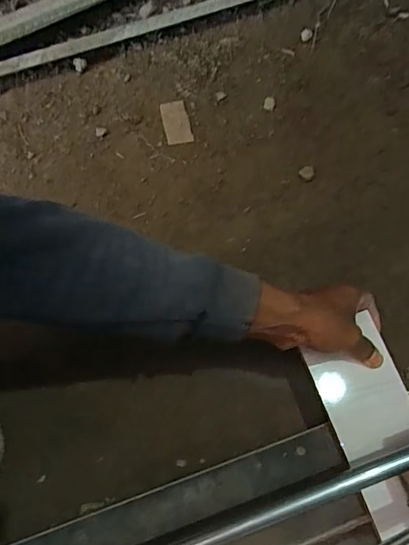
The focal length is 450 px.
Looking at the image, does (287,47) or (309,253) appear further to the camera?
(287,47)

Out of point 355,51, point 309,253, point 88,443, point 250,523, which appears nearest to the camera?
point 250,523

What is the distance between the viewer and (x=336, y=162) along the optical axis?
648mm

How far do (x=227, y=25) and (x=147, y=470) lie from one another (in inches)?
25.51

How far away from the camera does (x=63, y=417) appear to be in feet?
1.62

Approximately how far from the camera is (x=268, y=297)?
0.41 m

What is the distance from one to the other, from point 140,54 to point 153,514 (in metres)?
0.63

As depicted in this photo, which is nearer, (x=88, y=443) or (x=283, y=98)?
(x=88, y=443)

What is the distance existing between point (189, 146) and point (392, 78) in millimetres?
328

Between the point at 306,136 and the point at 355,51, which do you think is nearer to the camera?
the point at 306,136

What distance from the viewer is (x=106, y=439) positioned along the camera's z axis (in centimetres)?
48.8

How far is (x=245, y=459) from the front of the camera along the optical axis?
455 mm

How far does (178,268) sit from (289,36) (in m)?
0.52

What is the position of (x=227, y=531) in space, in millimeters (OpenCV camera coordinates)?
(20, 225, 366)

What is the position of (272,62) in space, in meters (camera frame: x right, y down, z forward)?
(0.102, -0.310, 0.716)

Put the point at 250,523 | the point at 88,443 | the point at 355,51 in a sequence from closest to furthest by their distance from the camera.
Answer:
the point at 250,523 → the point at 88,443 → the point at 355,51

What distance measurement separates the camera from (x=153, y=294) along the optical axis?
1.155 ft

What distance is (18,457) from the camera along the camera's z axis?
1.564 feet

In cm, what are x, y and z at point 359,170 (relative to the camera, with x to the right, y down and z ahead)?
(21.6, -13.8, 65.0)

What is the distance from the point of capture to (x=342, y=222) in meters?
0.61

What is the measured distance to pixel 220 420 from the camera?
0.50m

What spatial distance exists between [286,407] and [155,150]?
38.7cm

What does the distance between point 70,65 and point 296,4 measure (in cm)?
35.9
